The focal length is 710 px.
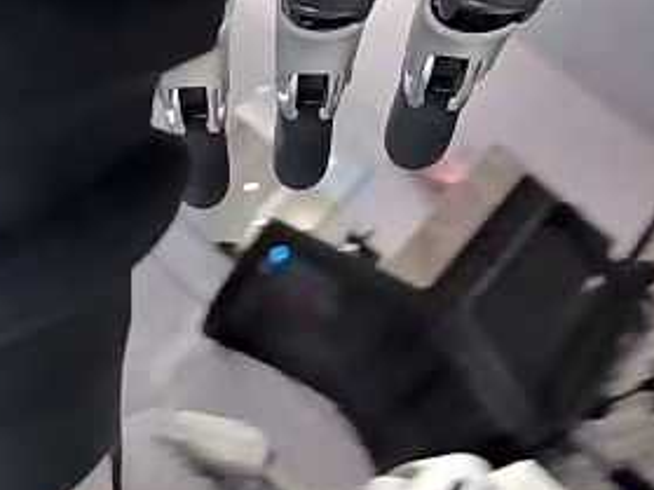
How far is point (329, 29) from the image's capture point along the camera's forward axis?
0.132 meters

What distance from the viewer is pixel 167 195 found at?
0.217ft

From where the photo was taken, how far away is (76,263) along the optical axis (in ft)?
0.199

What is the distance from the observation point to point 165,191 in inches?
2.57

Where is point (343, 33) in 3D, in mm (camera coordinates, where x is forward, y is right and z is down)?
(136, 3, -40)

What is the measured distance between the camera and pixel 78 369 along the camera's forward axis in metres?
0.074

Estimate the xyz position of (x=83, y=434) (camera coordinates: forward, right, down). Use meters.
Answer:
(0.082, -0.029, 0.023)

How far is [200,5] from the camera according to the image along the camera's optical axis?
5.9cm

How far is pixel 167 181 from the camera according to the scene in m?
0.065

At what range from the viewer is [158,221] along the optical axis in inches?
2.62

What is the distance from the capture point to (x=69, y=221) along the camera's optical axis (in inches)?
2.29

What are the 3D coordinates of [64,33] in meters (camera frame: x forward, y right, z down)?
(0.047, -0.018, -0.015)
